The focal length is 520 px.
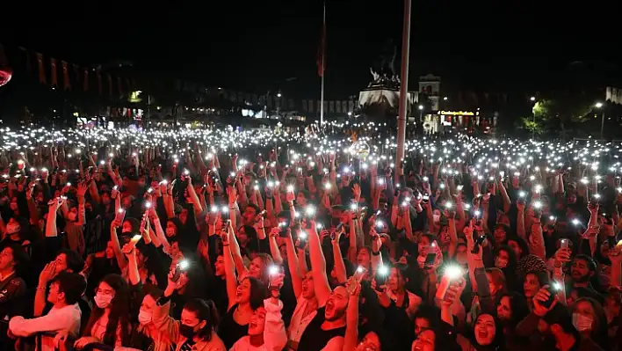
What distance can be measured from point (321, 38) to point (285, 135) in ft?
21.9

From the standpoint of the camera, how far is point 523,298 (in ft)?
14.3

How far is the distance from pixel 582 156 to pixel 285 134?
17.4 meters

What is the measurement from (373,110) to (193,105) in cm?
1590

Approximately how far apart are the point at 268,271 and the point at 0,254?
2.74 meters

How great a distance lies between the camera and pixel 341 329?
13.2 ft

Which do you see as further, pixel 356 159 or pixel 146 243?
pixel 356 159

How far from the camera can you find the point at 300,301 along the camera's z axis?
463cm

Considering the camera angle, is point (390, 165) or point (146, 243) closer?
point (146, 243)

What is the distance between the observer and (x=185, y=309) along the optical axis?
3826mm

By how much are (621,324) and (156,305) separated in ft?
12.2

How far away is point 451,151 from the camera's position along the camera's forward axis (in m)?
21.5

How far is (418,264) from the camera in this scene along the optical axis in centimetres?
565

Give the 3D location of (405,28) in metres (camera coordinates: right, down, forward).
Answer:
(2.57, -3.99, 14.08)

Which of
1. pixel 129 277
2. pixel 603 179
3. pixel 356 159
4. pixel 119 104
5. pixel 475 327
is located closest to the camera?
pixel 475 327

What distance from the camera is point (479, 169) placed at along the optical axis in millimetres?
14078

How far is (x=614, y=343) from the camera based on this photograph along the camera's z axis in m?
4.07

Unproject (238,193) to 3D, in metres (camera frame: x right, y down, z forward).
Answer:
(-1.31, 0.32, 9.38)

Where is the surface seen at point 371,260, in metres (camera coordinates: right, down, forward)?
(0.64, 0.91, 5.52)

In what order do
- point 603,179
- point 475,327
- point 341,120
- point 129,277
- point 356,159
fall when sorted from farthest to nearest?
point 341,120 > point 356,159 > point 603,179 > point 129,277 > point 475,327

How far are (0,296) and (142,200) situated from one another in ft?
13.5

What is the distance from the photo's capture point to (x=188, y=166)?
14.7 meters

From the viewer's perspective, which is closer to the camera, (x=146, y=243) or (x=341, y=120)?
(x=146, y=243)
